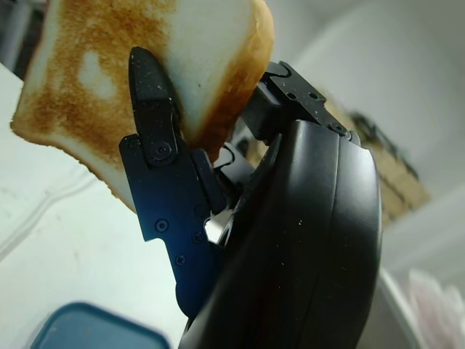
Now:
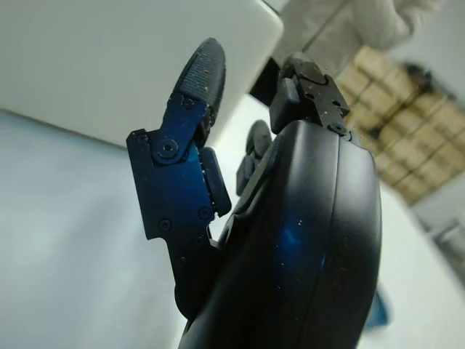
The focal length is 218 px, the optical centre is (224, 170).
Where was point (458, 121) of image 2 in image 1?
[399, 171]
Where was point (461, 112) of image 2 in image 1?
[401, 162]
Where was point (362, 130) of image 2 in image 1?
hidden
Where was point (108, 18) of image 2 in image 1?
out of view
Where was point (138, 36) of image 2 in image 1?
out of view
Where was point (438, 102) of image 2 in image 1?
[380, 152]
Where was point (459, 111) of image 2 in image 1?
[399, 162]
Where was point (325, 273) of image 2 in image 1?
on the gripper
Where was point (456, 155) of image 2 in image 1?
[397, 201]
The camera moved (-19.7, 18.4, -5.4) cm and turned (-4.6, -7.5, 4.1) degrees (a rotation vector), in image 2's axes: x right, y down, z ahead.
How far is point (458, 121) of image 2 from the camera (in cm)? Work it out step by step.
Match in image 1: (399, 171)
Lens distortion: too large to triangulate
Estimated depth ≈ 219.6 cm
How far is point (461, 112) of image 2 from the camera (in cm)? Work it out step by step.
Match in image 1: (401, 162)
Lens distortion: too large to triangulate
Estimated depth ≈ 214.7 cm
